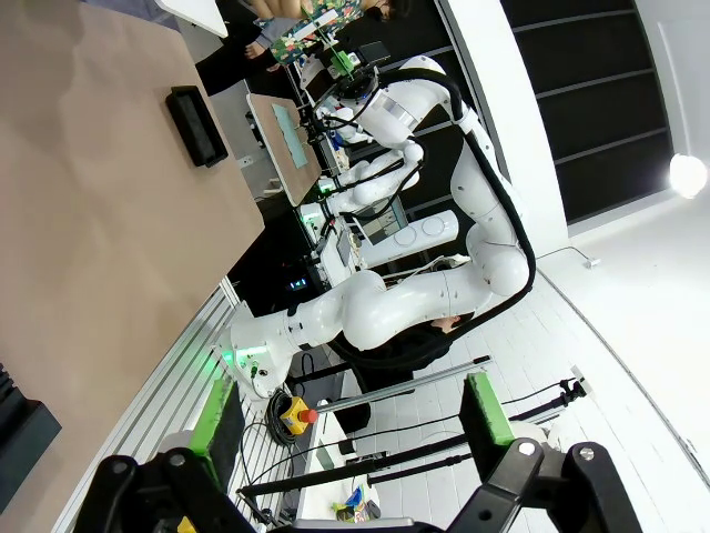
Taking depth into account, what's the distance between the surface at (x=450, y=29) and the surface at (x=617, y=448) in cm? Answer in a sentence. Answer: A straight line from the surface at (x=450, y=29) to the surface at (x=617, y=448) would be 436 centimetres long.
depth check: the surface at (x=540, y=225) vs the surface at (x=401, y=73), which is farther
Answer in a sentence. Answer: Between the surface at (x=540, y=225) and the surface at (x=401, y=73), the object deeper in the scene is the surface at (x=540, y=225).
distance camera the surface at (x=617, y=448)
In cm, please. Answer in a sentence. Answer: From the viewpoint of this photo, the surface at (x=617, y=448) is 205 centimetres away.
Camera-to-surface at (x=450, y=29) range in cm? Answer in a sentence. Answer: Seen from the camera, the surface at (x=450, y=29) lies at a depth of 389 centimetres.
